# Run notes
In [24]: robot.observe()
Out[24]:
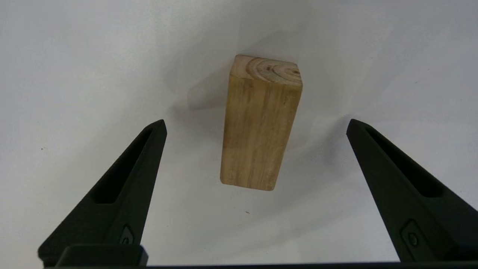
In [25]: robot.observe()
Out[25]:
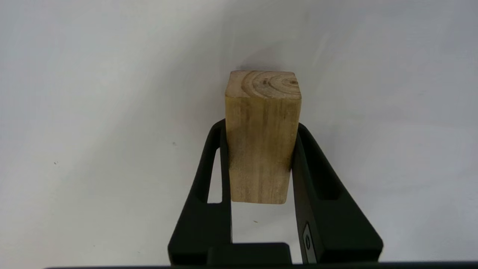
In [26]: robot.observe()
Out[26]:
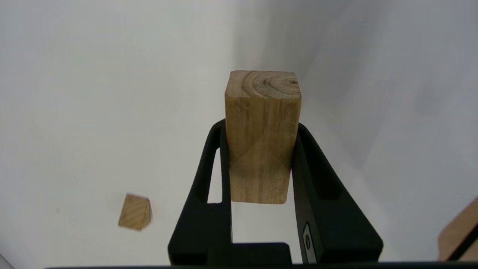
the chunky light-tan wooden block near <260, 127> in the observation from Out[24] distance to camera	4.1 in
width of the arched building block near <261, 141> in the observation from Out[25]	1.1 in
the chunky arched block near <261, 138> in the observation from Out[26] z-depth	4.0 in
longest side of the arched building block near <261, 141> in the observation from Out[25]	2.6 in
